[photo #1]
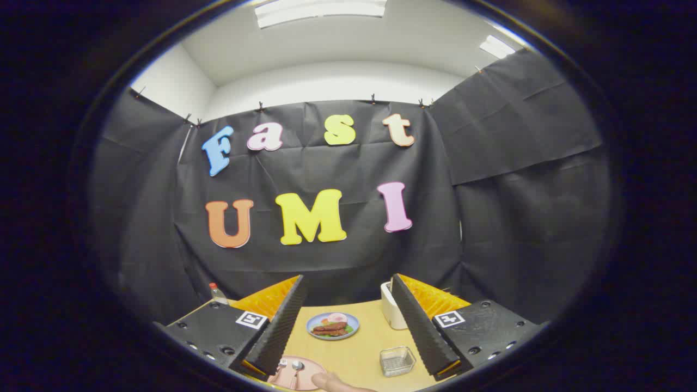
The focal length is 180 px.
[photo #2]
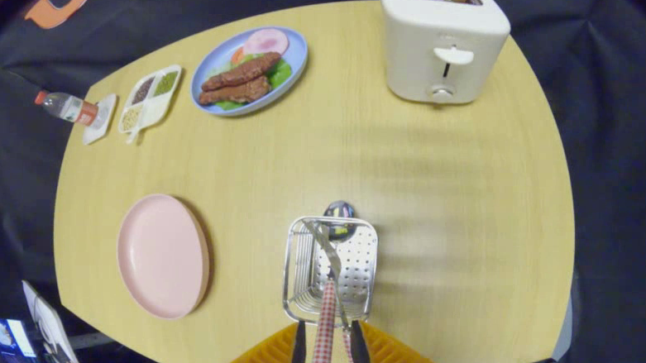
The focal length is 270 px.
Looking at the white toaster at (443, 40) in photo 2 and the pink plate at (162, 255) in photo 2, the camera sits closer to the white toaster.
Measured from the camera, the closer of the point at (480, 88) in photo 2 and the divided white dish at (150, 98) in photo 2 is the point at (480, 88) in photo 2.
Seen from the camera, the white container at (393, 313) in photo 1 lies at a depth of 443 mm.
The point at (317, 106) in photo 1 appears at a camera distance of 1016 mm.
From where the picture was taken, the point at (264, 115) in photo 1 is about 939 mm away.
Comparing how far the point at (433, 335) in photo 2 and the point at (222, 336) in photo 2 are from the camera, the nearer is the point at (433, 335) in photo 2.
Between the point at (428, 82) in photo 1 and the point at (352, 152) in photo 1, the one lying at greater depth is the point at (428, 82) in photo 1.
